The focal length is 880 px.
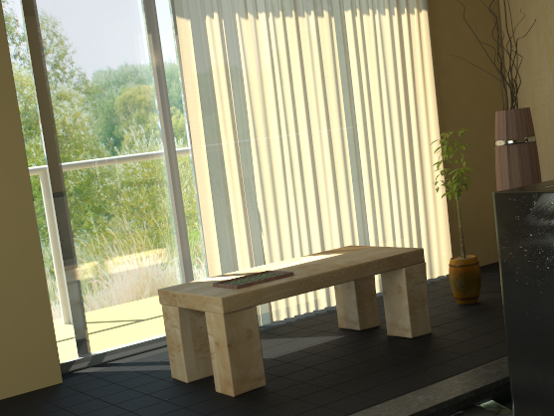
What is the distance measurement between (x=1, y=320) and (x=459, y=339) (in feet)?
6.63

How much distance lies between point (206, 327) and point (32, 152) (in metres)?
1.19

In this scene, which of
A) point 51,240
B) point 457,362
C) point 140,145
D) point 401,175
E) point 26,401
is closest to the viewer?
point 457,362

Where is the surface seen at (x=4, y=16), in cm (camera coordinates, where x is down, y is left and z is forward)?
(-87, 124, 406)

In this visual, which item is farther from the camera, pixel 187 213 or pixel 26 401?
pixel 187 213

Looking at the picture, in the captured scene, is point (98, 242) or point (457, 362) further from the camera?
point (98, 242)

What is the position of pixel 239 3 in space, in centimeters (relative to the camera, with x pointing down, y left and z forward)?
(-104, 19, 456)

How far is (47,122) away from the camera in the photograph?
13.7 feet

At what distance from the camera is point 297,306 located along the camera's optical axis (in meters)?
4.77

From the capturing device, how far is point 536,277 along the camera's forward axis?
2481 millimetres

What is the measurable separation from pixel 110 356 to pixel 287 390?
1.25m

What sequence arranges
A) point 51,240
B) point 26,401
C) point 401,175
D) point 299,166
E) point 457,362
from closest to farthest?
point 457,362, point 26,401, point 51,240, point 299,166, point 401,175

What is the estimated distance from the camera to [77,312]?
4.24 m

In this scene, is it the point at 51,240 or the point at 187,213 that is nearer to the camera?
the point at 51,240

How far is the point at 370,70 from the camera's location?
508cm

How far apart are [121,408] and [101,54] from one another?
1784 mm

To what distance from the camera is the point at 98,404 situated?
3571 millimetres

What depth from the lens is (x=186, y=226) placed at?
459cm

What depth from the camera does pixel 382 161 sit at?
16.8 feet

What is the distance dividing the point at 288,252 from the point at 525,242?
7.71 ft

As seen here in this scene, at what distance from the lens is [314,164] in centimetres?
483

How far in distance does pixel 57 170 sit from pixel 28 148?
17 cm

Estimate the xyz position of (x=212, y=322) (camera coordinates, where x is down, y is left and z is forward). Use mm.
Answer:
(456, 257, 3481)
